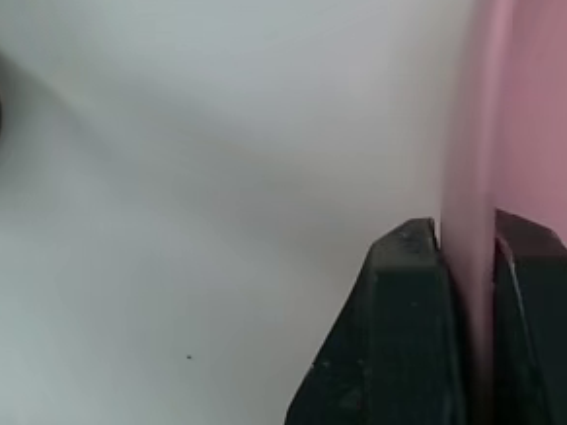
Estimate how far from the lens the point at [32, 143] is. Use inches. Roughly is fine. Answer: Approx. 5 inches.
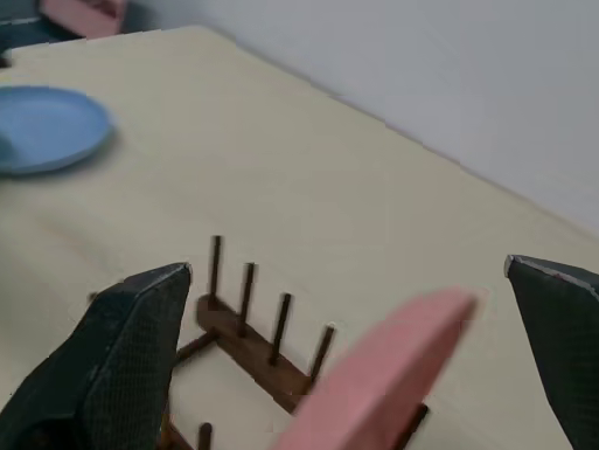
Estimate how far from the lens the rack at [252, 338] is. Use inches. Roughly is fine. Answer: Approx. 14 inches.
